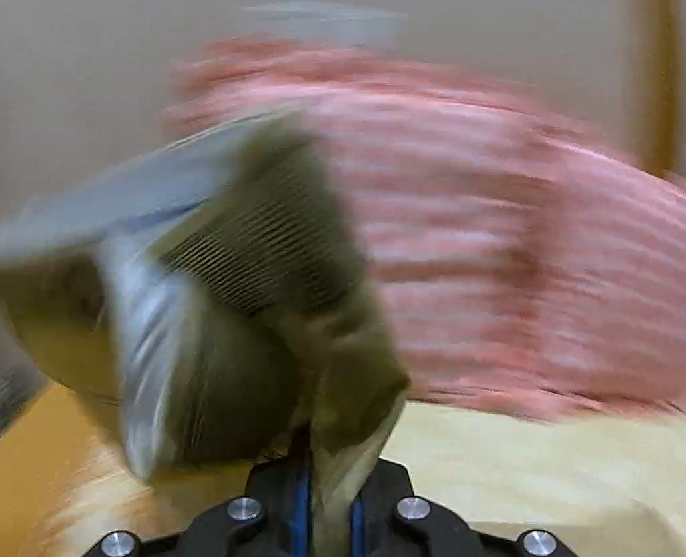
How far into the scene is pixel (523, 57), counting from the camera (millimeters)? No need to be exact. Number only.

534

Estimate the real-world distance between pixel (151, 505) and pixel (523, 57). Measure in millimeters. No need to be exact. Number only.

746

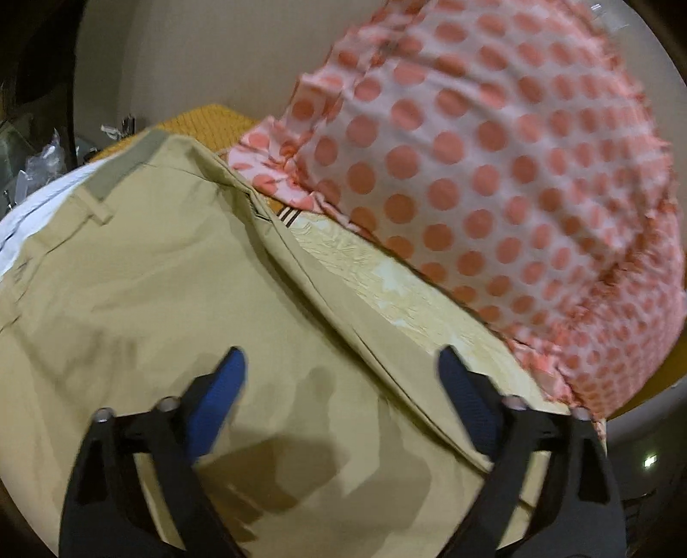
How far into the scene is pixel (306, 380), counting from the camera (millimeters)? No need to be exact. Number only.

153

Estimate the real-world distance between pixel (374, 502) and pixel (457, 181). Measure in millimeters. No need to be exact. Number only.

241

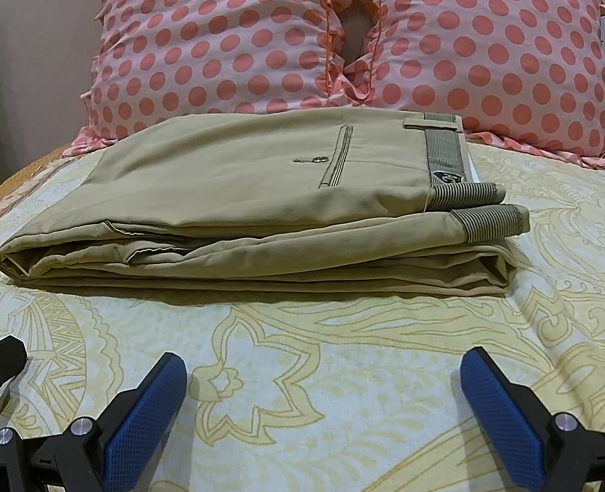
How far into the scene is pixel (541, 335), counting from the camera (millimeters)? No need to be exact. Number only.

110

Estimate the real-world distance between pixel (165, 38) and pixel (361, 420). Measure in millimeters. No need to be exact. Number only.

523

